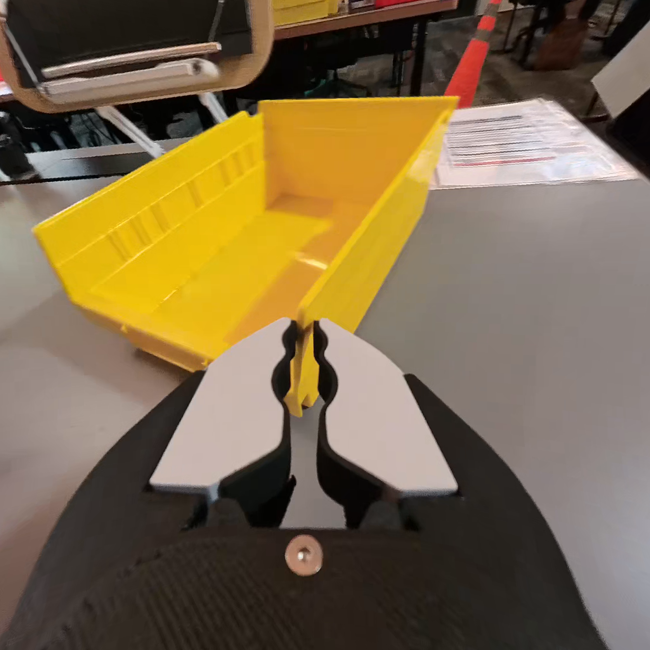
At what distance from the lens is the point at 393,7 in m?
1.296

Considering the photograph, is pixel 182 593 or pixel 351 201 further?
pixel 351 201

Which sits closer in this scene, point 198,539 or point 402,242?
point 198,539

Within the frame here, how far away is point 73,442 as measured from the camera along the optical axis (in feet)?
0.667

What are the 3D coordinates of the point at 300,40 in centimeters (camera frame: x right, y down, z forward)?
(-11.9, -129.3, 148.4)

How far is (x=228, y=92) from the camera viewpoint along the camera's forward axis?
5.924 feet

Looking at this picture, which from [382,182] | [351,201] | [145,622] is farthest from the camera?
[351,201]

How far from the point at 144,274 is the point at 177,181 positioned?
0.292ft

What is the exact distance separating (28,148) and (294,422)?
9.448ft

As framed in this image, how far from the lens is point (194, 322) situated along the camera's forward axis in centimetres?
26.6

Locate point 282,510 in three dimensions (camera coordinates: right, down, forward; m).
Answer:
(-0.024, 0.102, 0.166)

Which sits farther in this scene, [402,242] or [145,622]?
[402,242]

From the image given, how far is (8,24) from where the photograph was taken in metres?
0.340

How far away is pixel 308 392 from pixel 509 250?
24.2 cm

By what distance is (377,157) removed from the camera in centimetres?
33.2

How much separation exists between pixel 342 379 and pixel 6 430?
0.908 ft

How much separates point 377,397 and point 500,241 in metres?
0.288

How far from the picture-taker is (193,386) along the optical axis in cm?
8.7

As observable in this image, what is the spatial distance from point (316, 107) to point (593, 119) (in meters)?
2.881

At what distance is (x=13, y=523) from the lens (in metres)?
0.170

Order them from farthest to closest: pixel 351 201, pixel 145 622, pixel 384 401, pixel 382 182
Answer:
pixel 351 201, pixel 382 182, pixel 384 401, pixel 145 622

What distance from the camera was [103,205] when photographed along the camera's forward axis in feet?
0.748

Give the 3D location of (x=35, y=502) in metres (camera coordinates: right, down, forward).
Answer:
(-0.180, 0.110, 0.177)
